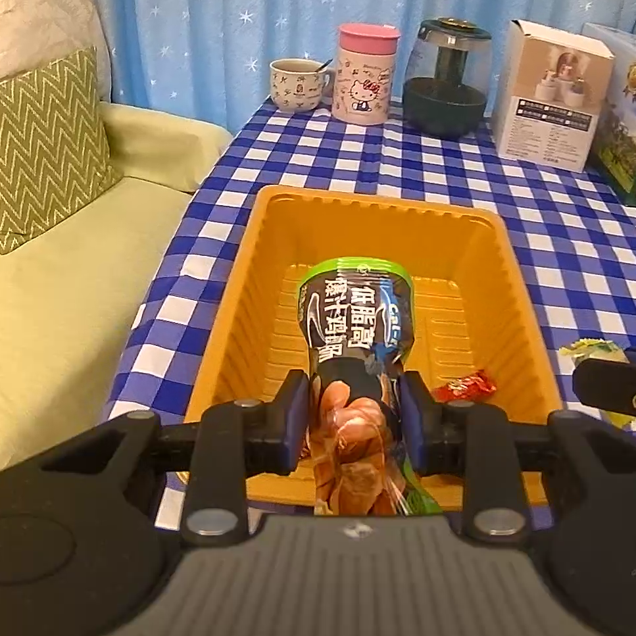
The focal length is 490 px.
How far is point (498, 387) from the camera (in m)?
0.333
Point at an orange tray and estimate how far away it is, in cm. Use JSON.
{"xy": [508, 268], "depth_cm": 37.6}
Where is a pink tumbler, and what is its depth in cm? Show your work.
Position in the image: (367, 73)
Endpoints: (333, 71), (393, 77)
Span in pixels = sqrt((393 - 333)**2 + (77 - 71)**2) = 60 px
Actual span ~ 8.8 cm
Depth = focal length * actual span / span in pixels = 490 * 8.8 / 60 = 71.9 cm
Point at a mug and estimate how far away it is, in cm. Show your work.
Position in the image: (298, 85)
Endpoints: (270, 85), (325, 85)
Span in pixels = 325 - 270 = 55 px
Actual span ~ 8.2 cm
Depth = focal length * actual span / span in pixels = 490 * 8.2 / 55 = 73.1 cm
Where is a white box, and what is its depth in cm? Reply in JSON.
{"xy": [554, 93], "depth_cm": 61.0}
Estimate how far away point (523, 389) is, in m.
0.302
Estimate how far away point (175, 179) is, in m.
1.141
